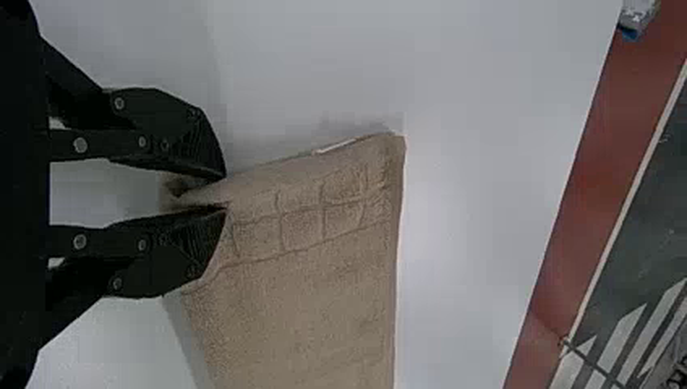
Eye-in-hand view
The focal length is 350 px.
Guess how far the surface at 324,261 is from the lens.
Approx. 0.259 meters

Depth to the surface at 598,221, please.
Approx. 2.459 meters

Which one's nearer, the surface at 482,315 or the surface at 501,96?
The surface at 501,96

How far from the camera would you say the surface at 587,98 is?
Approx. 0.346 meters

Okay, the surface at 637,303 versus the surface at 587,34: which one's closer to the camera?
The surface at 587,34

